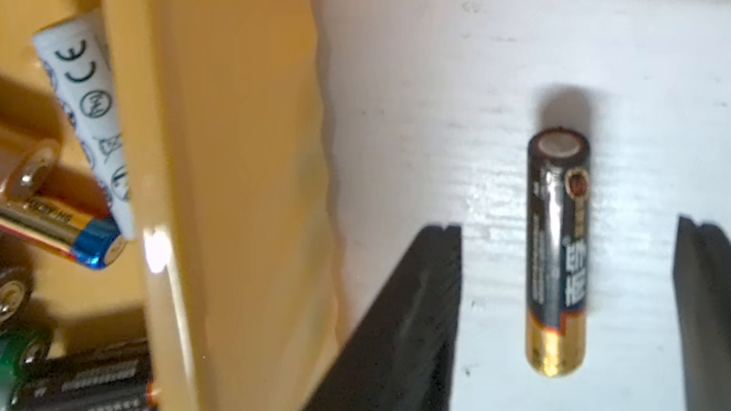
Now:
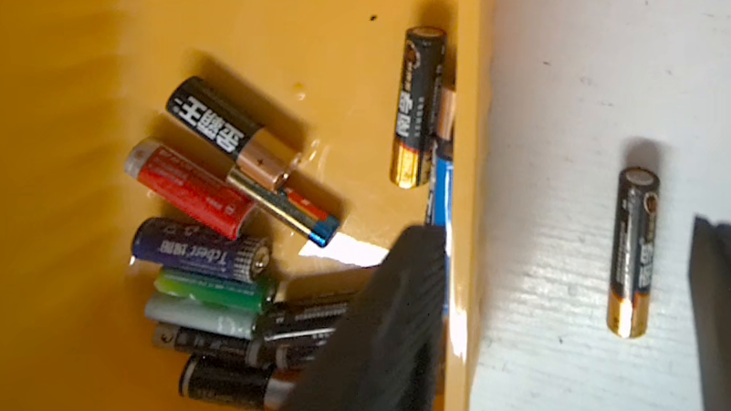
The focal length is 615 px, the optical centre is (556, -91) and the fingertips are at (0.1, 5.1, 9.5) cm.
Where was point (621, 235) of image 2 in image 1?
[535, 234]
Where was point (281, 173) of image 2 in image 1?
[13, 176]
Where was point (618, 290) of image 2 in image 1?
[538, 311]
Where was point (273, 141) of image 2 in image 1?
[0, 131]
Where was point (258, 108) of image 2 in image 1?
out of view
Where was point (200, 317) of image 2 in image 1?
out of view
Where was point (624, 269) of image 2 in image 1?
[544, 282]
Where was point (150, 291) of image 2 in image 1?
out of view
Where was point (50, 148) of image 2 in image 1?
out of view
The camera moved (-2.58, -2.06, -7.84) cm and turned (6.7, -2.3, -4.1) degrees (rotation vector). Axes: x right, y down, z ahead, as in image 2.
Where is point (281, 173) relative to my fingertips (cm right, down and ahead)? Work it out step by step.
Same point in image 1: (13, 176)
Lens distortion: small
Corrected for the turn = (13, 176) rotated by (-6.7, 2.3, 4.1) degrees = (7, 214)
Shift in x = 7 - 281 = -274 px
Pixels from centre = 7 - 556 = -549 px
Depth = (focal length · move right - pixels from centre · move ahead) / shift = (615 · (-2.58) - (-549) · (-7.84)) / (-274) = (-1586.7 - 4304.16) / (-274) = -5890.86 / (-274) = 21.5 cm
Right of the camera ≈ -9.6 cm
Down from the camera ≈ 8.7 cm
From the fingertips = (right, down, depth) - fingertips = (-9.6, 8.7, 21.5) - (0.1, 5.1, 9.5) = (-9.7, 3.6, 12.0) cm
Between the fingers? no
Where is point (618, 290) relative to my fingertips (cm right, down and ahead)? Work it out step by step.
Same point in image 1: (538, 311)
Lens distortion: small
Corrected for the turn = (538, 311) rotated by (-6.7, 2.3, 4.1) degrees = (528, 420)
Shift in y = 420 - 290 = 130 px
Pixels from centre = 420 - (-91) = 511 px
Depth = (focal length · move down - pixels from centre · move ahead) / shift = (615 · (-2.06) - 511 · (-7.84)) / 130 = (-1266.9 - (-4006.24)) / 130 = 2739.34 / 130 = 21.1 cm
Right of the camera ≈ 2.1 cm
Down from the camera ≈ 12.2 cm
From the fingertips = (right, down, depth) - fingertips = (2.1, 12.2, 21.1) - (0.1, 5.1, 9.5) = (2.0, 7.1, 11.6) cm
Between the fingers? no
